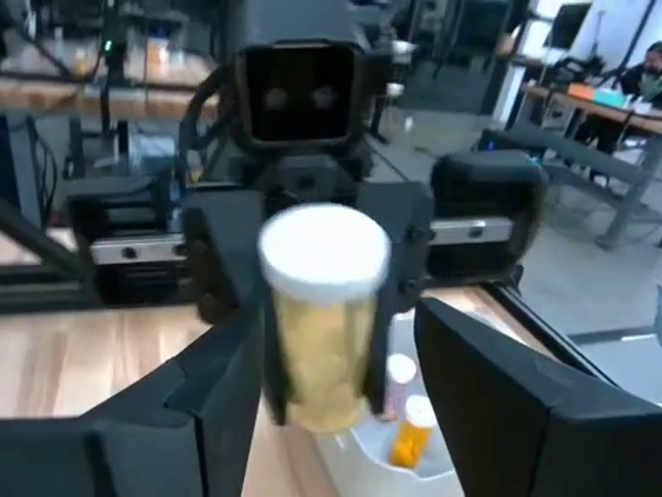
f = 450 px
Operator: Which is closest to the camera between pixel 628,372 and pixel 475,261?
Robot: pixel 475,261
Operator: Which is closest to the camera between pixel 606,347 and pixel 615,272?
Robot: pixel 606,347
Operator: Which is closest to the camera between pixel 574,108 and pixel 549,297?
Robot: pixel 549,297
Operator: Need depth of pixel 553,209 from the camera. Report lengths in m.
Robot: about 3.64 m
Operator: Judging from the image, how far is pixel 628,372 from pixel 549,297? Report lengths in m.
Robot: about 0.53 m
